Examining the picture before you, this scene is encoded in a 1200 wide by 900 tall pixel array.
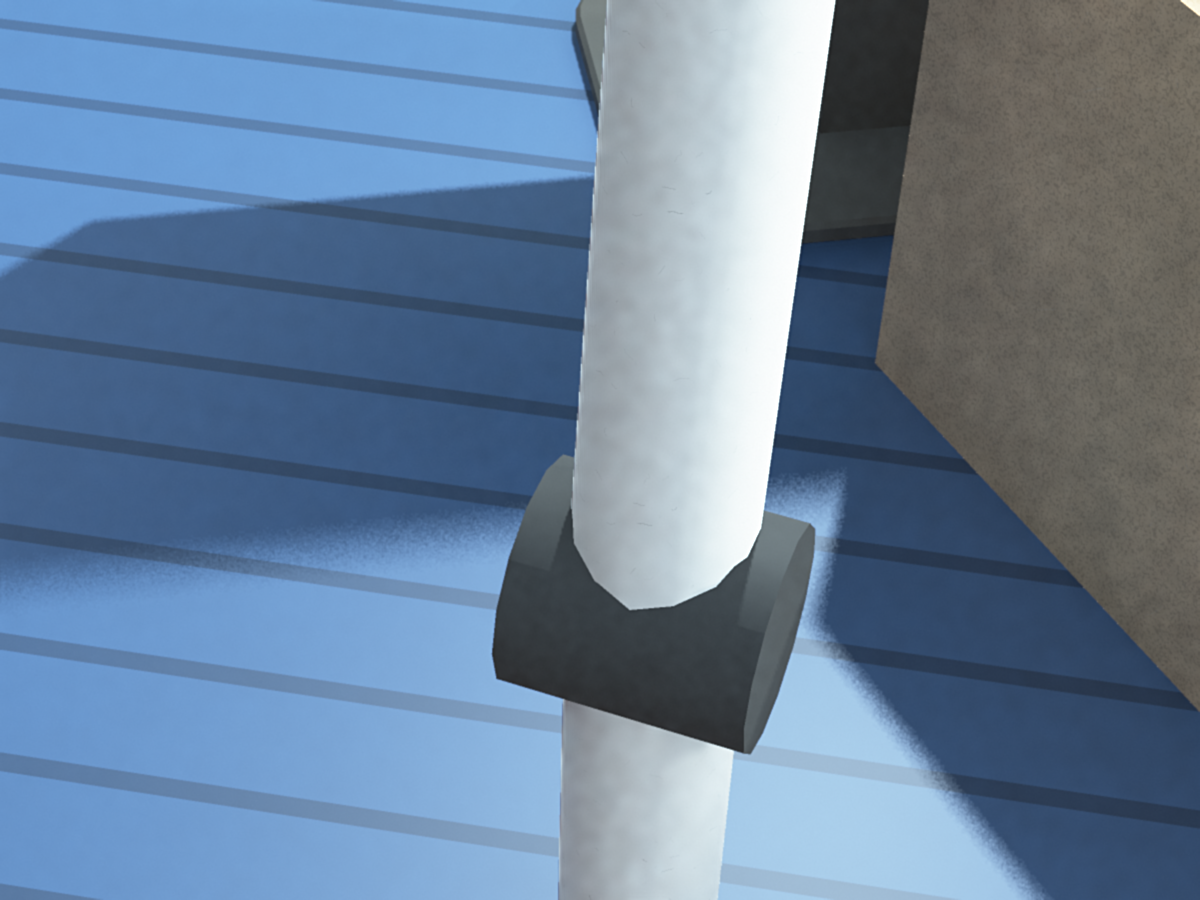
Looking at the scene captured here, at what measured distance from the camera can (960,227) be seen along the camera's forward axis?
0.770m

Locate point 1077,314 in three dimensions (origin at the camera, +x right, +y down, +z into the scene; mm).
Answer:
(147, -42, 728)

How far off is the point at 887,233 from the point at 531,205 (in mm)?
137

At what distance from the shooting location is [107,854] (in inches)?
27.42

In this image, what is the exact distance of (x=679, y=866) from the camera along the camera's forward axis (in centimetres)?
55.9

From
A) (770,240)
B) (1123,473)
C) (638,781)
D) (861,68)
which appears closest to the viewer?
(770,240)

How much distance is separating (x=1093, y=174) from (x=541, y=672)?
278mm

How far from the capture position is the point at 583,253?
0.890 metres

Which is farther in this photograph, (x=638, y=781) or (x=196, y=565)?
(x=196, y=565)

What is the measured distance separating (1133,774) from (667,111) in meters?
0.380

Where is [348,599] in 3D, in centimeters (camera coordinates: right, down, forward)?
(-8.2, 4.9, 76.8)

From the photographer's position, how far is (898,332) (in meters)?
0.829

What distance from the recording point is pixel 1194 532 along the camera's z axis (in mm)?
713

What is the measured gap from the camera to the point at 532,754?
72.6 centimetres

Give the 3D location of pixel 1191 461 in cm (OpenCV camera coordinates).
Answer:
(17.6, 0.3, 70.2)

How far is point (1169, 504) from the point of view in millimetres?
719

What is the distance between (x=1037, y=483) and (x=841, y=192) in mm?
172

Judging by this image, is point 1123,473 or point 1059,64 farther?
point 1123,473

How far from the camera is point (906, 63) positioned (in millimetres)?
911

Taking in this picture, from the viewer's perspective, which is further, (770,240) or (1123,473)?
(1123,473)

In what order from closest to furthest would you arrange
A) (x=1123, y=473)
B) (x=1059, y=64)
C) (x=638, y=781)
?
(x=638, y=781) < (x=1059, y=64) < (x=1123, y=473)

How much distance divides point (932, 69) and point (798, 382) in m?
0.138

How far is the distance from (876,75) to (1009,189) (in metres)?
0.188
